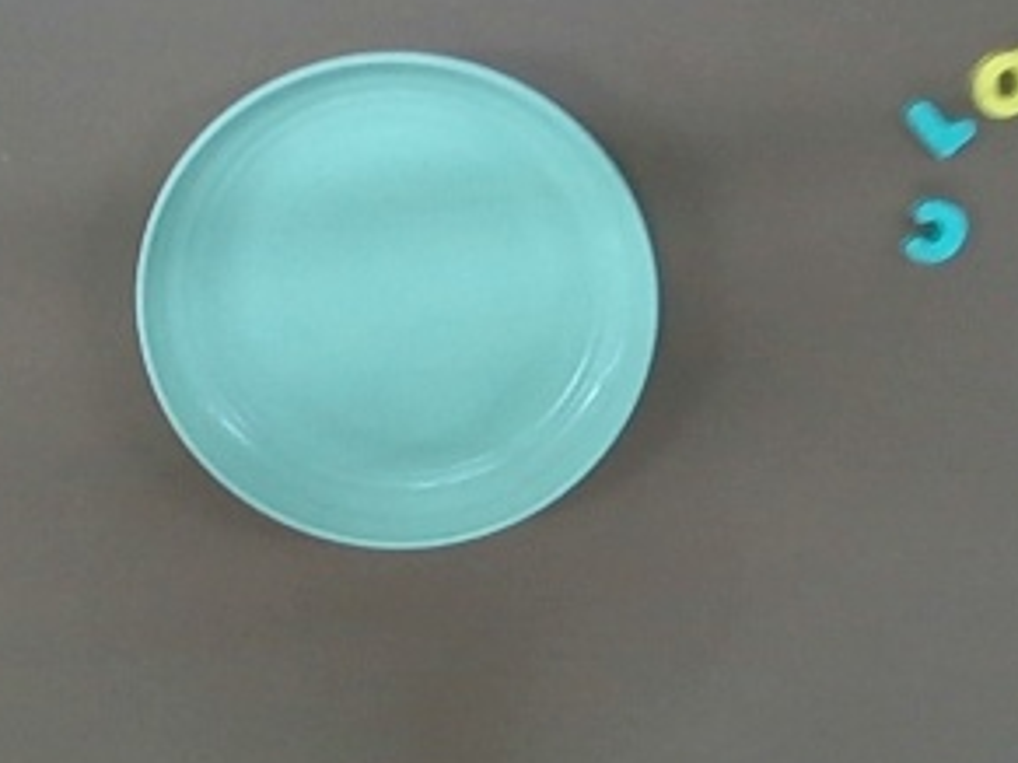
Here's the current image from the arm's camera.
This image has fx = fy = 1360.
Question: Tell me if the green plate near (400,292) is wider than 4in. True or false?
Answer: true

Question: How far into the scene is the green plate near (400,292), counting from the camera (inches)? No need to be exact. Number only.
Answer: 21

